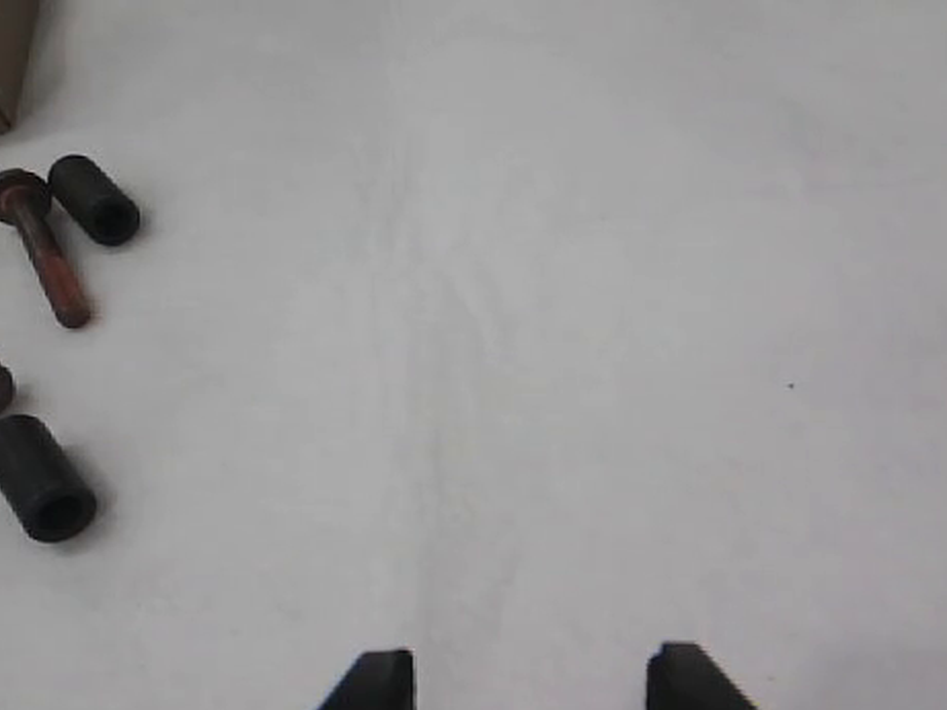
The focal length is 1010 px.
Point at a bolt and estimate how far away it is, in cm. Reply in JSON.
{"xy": [38, 247], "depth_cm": 32.4}
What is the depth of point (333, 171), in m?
0.35
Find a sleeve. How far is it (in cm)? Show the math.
Pixel: (38, 479)
Opposite edges: (2, 416), (74, 536)
Span in the image = √((74 - 2)² + (536 - 416)²) = 140 px
Actual span ≈ 3.8 cm
Depth = focal length × actual span / span in the image = 1010 × 3.8 / 140 = 27.4 cm
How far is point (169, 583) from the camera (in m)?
0.25
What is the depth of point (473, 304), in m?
0.30
